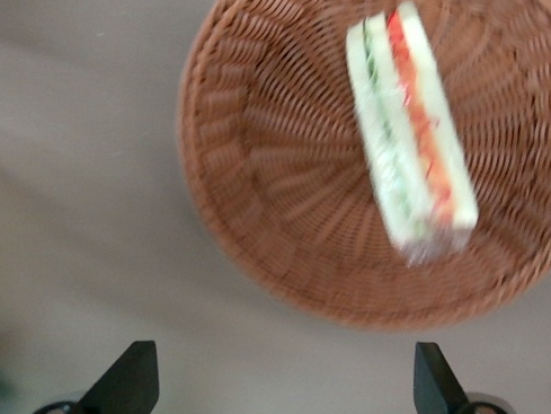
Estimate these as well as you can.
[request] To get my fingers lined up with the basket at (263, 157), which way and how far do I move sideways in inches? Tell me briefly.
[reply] Something like 1.4 inches left.
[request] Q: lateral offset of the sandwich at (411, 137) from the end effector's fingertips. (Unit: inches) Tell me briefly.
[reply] Should be 2.5 inches right.
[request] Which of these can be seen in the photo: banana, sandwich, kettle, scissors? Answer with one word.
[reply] Sandwich
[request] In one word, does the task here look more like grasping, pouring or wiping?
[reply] Grasping
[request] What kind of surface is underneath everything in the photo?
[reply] It is a plain, smooth grey surface.
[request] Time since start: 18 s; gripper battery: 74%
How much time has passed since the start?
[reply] 18 seconds
